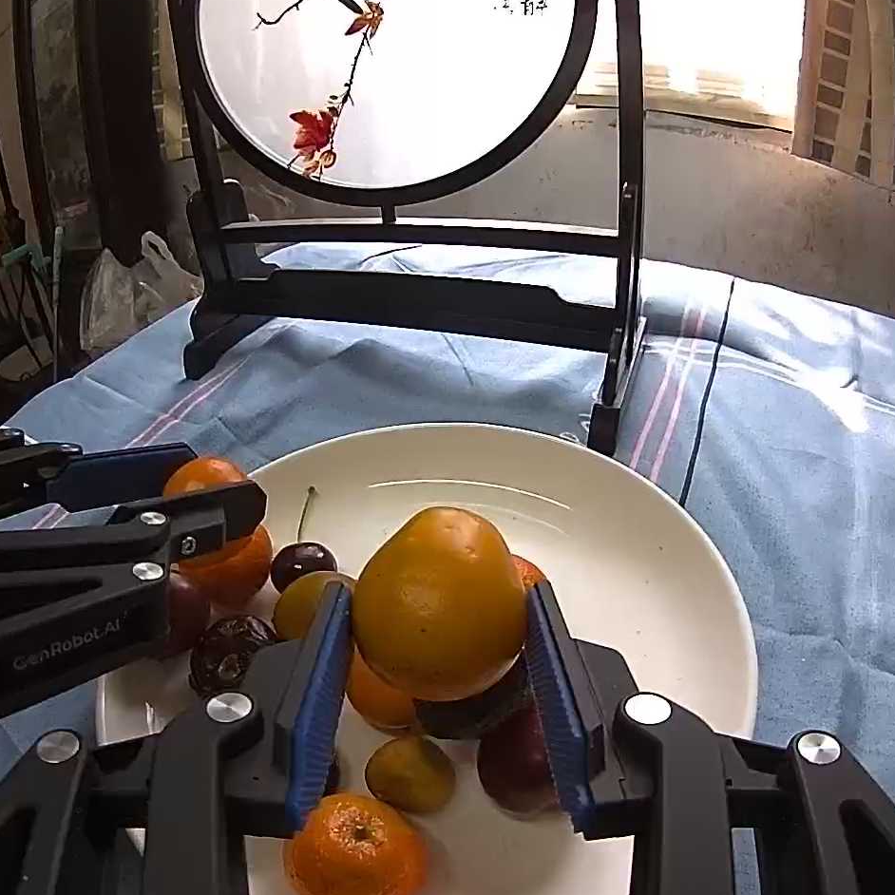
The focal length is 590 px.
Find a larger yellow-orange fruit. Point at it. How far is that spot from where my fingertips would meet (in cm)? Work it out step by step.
Where the fingertips would meet: pixel (445, 611), depth ≈ 12.9 cm
Larger yellow-orange fruit: pixel (442, 604), depth ≈ 10.9 cm
Forward = object depth - fingertip depth = 10.9 - 12.9 = -2.0 cm
Right of the fingertips ≈ -0.1 cm
Down from the fingertips ≈ -0.7 cm
Total distance = √(forward² + right² + down²) = √((-2.0)² + (-0.1)² + (-0.7)²) = 2.1 cm
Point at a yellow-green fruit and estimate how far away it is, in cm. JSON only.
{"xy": [409, 771], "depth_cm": 16.5}
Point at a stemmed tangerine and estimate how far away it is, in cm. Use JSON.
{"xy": [354, 859], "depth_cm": 13.4}
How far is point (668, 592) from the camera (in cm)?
22.7
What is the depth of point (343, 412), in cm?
39.0
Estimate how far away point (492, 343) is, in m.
0.452
